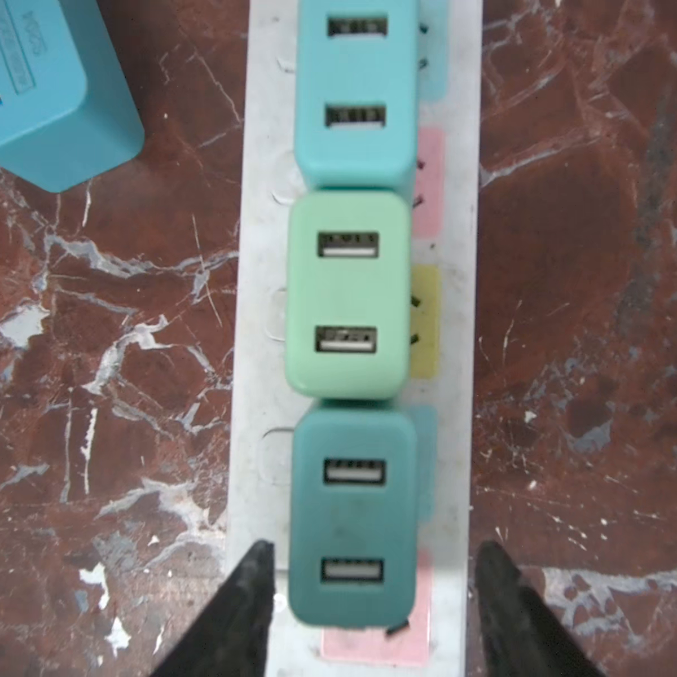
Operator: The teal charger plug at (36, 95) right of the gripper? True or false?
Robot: false
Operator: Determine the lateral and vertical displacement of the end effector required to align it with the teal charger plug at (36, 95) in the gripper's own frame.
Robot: Shift 111 mm left and 99 mm up.
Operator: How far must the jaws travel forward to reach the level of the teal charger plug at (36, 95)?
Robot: 90 mm forward.
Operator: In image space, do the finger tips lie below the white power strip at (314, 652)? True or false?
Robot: False.
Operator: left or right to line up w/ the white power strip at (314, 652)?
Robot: Left, as far as I can tell.
